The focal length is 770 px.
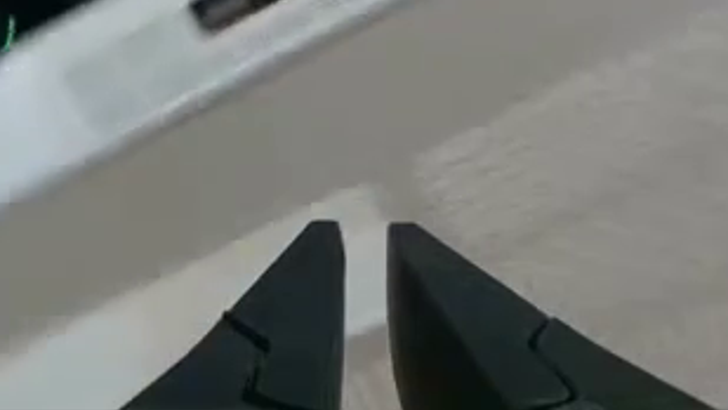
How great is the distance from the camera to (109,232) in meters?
0.11

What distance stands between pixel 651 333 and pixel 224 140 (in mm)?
86

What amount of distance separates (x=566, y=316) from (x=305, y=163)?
57 millimetres

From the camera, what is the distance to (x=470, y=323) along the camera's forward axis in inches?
3.08

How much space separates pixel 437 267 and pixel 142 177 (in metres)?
0.05

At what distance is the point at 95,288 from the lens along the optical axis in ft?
0.39

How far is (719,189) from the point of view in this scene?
0.13 meters

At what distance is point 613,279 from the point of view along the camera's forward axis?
13.8 cm

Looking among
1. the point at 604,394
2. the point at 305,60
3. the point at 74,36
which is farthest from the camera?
the point at 74,36

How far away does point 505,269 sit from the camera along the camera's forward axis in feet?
0.43

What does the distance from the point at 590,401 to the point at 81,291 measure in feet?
0.27

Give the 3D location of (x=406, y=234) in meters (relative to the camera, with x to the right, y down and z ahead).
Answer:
(0.005, 0.004, 0.103)

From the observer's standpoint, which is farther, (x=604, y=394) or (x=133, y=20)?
(x=133, y=20)

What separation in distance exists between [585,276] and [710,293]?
0.083ft

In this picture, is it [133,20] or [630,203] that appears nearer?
[630,203]

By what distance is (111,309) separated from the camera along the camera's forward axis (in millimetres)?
120

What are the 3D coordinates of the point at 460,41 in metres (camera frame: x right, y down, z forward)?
(0.014, -0.024, 0.111)

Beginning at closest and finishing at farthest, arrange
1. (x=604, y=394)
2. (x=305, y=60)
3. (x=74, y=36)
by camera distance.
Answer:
(x=604, y=394) → (x=305, y=60) → (x=74, y=36)

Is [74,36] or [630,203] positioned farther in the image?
[74,36]

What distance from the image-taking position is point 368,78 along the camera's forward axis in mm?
110

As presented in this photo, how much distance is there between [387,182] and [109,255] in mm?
44

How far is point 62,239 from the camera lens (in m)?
0.11

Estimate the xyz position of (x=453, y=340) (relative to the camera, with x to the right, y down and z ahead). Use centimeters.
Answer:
(0.9, 1.3, 7.8)
